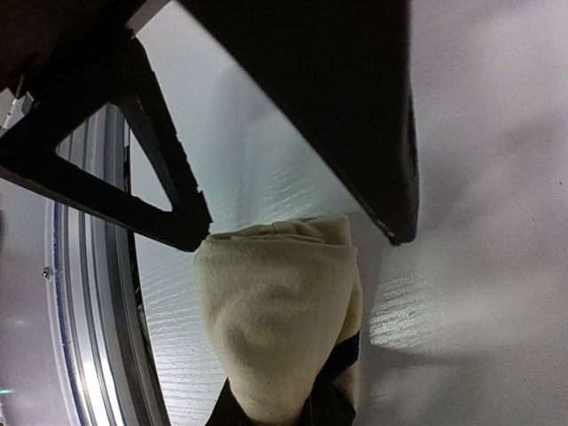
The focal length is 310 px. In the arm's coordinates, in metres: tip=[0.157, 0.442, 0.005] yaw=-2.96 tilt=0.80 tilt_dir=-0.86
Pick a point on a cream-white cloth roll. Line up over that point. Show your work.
Cream-white cloth roll: at (280, 283)
Where the gripper would land: (292, 359)
Gap right in the picture ≈ 0.016 m (measured parallel to the ground, though from here the point appears left of the landing spot)
Gap up in the picture ≈ 0.031 m
Picture right, in the arm's axes = (cos(yaw), sin(yaw)) = (cos(-2.96), sin(-2.96)) = (-0.984, -0.181)
Picture up, in the arm's axes = (-sin(yaw), cos(yaw)) = (0.181, -0.984)
Move = gap right × picture right + gap up × picture up = 0.016 × (-0.984, -0.181) + 0.031 × (0.181, -0.984) = (-0.010, -0.033) m
New position = tip + move = (0.157, 0.442) + (-0.010, -0.033) = (0.147, 0.409) m
Distance to move = √((-0.010)² + (-0.033)²) = 0.034 m
Lined up before the move (within 0.02 m)? 0.034 ≥ 0.02, so no
